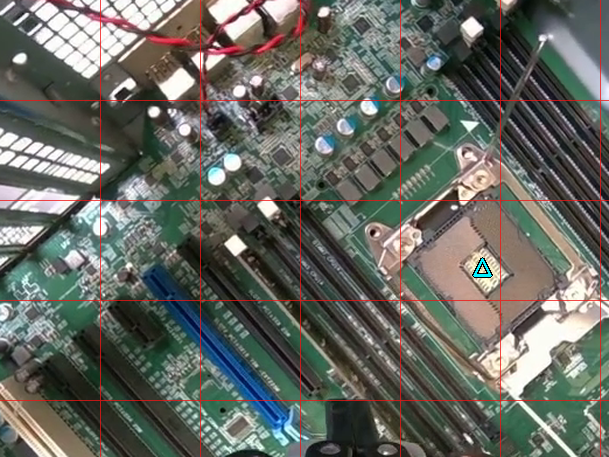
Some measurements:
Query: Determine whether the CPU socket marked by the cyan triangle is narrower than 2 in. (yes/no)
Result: no
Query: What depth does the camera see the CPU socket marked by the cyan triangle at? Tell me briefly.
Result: 8.4 in from the camera.
